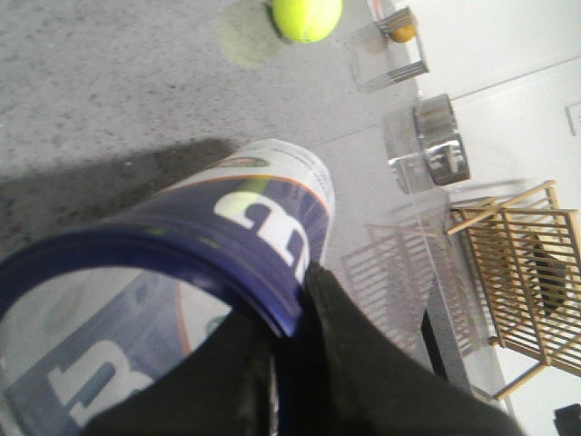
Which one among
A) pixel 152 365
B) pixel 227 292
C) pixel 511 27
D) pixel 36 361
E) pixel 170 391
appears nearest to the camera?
pixel 170 391

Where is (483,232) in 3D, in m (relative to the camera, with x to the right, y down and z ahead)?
(0.507, 0.090, 1.181)

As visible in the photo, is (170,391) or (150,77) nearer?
(170,391)

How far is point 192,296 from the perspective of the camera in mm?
160

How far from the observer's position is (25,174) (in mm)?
172

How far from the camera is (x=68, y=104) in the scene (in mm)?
197

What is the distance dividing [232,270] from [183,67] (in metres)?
0.222

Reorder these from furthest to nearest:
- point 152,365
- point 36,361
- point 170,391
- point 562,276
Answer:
1. point 562,276
2. point 152,365
3. point 36,361
4. point 170,391

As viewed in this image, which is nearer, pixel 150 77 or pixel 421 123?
pixel 150 77

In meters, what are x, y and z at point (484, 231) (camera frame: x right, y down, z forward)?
(0.508, 0.088, 1.179)

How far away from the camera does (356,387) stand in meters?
0.065

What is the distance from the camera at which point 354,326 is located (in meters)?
0.087

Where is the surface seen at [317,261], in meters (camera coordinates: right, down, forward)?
(0.009, 0.022, 0.151)

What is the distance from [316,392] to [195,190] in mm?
68

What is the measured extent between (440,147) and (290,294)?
1034 millimetres

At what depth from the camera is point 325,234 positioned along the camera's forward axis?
19.2cm

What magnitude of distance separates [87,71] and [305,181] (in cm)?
11.8

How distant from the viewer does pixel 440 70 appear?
1.248 m

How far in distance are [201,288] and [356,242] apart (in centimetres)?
41.9

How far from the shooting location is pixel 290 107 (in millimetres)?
423

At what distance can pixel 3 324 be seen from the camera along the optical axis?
0.377ft

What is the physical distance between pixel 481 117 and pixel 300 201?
4.053ft

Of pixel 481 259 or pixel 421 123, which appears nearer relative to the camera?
pixel 421 123
